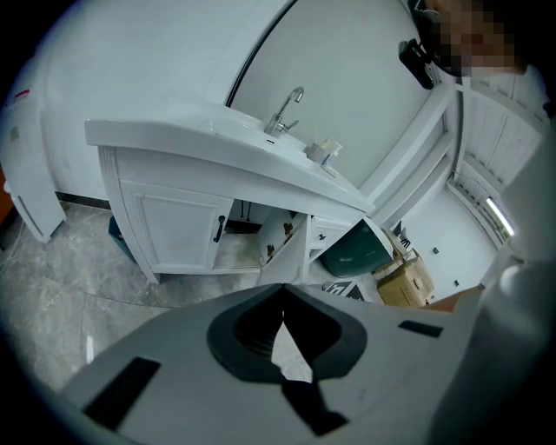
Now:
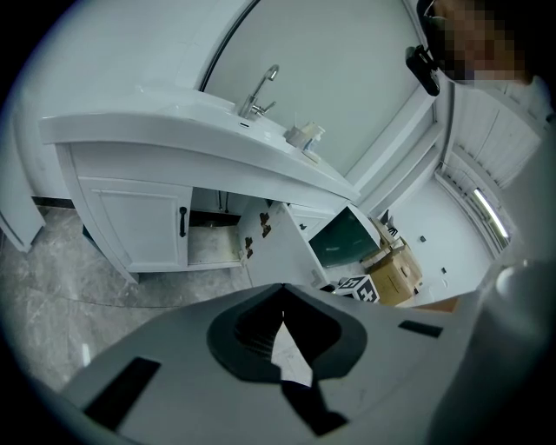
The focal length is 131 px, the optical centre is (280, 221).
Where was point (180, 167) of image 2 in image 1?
[227, 182]
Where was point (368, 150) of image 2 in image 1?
[382, 163]
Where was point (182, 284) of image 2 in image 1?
[202, 287]
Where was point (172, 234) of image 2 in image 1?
[205, 239]
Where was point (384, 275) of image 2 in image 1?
[396, 287]
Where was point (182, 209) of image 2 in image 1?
[221, 217]
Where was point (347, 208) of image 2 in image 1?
[362, 220]
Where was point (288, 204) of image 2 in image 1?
[312, 216]
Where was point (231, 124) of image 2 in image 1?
[259, 141]
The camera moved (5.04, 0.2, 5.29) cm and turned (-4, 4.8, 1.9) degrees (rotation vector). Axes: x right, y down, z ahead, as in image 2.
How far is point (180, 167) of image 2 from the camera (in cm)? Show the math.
Match in image 1: (227, 182)
Lens distortion: too large to triangulate
Estimated depth ≈ 21.4 cm
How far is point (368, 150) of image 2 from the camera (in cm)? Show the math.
Match in image 1: (382, 163)
Lens distortion: too large to triangulate
Estimated depth ≈ 121.8 cm
